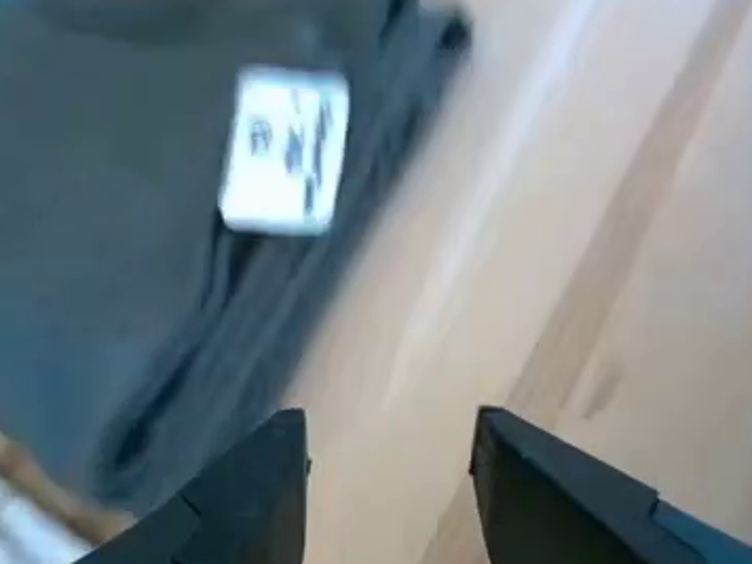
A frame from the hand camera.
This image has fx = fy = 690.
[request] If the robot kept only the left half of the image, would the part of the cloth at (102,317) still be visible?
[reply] yes
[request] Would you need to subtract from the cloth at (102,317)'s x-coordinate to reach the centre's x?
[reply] no
